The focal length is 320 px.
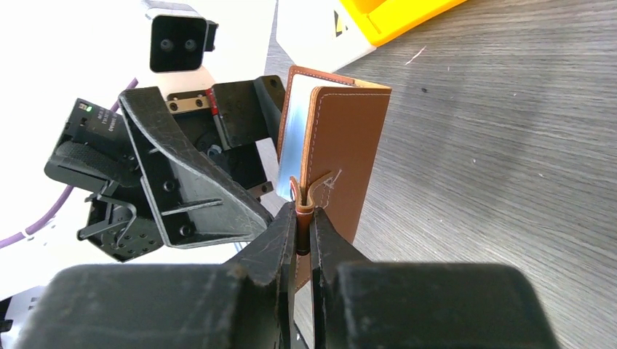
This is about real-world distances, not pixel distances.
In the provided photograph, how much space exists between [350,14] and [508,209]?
0.653 feet

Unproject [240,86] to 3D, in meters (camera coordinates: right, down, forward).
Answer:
(-0.055, -0.070, 0.246)

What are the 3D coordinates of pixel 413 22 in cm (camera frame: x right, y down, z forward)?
(8.0, -11.9, 24.2)

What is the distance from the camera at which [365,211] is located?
0.329 meters

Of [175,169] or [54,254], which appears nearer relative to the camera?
[175,169]

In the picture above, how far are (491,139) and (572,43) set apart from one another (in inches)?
2.63

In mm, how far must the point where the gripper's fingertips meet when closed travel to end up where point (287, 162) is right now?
26

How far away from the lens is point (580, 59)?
0.171 m

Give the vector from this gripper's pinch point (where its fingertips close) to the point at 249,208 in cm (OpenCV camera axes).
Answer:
(-2.7, 0.0, 0.9)

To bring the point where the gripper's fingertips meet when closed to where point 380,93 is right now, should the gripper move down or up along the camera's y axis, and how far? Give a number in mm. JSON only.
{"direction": "up", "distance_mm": 55}

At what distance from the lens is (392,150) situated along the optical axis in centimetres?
29.9

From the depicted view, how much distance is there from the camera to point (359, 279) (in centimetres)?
3.3

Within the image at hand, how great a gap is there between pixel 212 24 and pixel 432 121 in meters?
0.188

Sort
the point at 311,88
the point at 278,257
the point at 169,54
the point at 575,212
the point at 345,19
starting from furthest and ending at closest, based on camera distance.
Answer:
the point at 345,19, the point at 169,54, the point at 575,212, the point at 311,88, the point at 278,257

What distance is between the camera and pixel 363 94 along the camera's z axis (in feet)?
0.454

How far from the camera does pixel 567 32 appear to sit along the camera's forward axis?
0.178 meters

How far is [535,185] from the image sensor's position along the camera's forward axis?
18.7cm

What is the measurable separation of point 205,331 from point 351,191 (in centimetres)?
13.7

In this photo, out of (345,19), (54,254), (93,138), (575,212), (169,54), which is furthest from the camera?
(54,254)

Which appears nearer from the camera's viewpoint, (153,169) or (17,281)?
(153,169)

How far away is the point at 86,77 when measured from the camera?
0.582 m

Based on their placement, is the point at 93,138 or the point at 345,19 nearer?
the point at 93,138

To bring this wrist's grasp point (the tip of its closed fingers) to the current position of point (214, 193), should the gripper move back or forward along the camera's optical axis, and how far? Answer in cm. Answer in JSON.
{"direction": "forward", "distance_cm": 2.6}

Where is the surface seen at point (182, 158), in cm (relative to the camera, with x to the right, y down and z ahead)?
(-7.0, -1.0, 17.3)

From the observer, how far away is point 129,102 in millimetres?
178

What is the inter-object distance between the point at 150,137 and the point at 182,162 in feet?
0.078

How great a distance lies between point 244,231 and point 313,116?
7.7 centimetres
